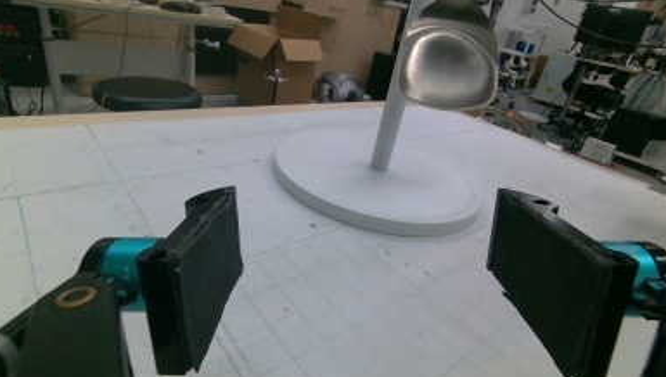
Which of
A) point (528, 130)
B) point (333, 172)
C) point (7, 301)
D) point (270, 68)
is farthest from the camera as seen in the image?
point (528, 130)

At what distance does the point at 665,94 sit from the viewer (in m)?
3.22

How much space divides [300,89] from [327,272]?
2.25m

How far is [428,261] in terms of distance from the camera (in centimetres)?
27.3

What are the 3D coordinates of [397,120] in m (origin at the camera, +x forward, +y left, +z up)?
(0.354, -0.060, 0.064)

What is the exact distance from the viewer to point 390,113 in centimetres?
35.1

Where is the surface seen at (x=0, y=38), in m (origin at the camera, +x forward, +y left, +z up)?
(2.149, 1.921, 0.866)

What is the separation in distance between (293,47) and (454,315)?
7.204 ft

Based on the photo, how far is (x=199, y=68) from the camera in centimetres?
256.3

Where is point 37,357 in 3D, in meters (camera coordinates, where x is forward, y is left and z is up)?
(0.048, 0.039, -0.022)

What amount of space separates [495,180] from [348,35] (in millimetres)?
3086

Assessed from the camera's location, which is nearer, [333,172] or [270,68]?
[333,172]

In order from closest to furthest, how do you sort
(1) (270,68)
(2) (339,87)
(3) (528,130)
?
(1) (270,68) → (2) (339,87) → (3) (528,130)

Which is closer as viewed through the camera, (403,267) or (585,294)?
(585,294)

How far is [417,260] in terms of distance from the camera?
0.27 m

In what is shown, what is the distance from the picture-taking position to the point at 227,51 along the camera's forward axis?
260.4cm

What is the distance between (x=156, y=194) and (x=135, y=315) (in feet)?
0.40

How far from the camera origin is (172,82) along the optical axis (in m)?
1.31

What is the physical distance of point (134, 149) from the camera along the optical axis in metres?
0.35

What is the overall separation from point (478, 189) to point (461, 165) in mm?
92

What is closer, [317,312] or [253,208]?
[317,312]

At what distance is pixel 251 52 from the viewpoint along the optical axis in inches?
92.59

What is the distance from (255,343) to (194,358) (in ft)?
0.40
